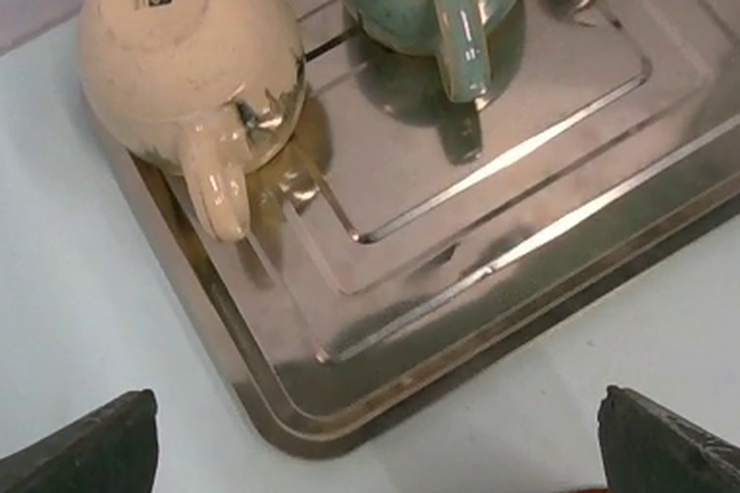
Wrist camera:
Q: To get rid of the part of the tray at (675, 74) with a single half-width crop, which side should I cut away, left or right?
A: Right.
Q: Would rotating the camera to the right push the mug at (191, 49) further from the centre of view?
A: Yes.
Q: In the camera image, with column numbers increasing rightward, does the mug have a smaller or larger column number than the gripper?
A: Smaller.
